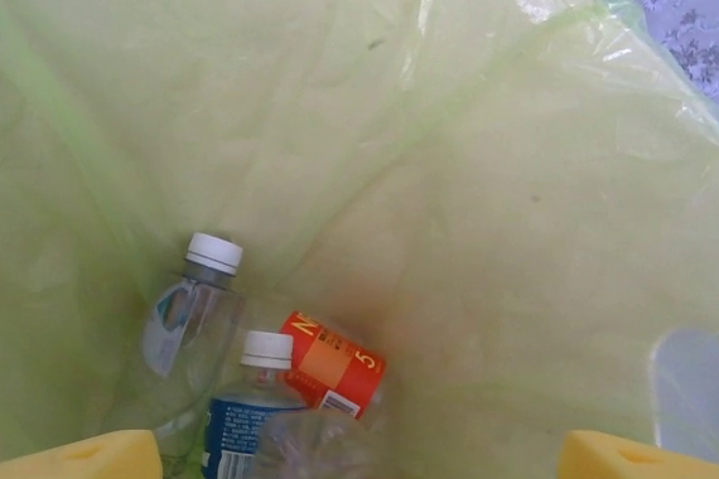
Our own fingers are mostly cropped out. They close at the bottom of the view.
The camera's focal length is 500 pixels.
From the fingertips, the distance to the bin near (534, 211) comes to 15.0 centimeters.
